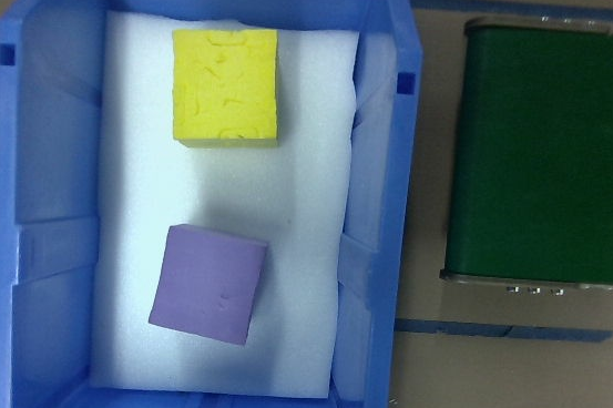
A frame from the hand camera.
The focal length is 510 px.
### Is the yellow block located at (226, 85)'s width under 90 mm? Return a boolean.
True

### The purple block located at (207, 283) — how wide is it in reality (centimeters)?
5.5

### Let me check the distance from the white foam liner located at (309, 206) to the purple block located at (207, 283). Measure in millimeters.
97

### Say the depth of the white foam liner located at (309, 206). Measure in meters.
0.352

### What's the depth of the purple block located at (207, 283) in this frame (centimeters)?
29.8

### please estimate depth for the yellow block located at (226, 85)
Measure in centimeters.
28.8

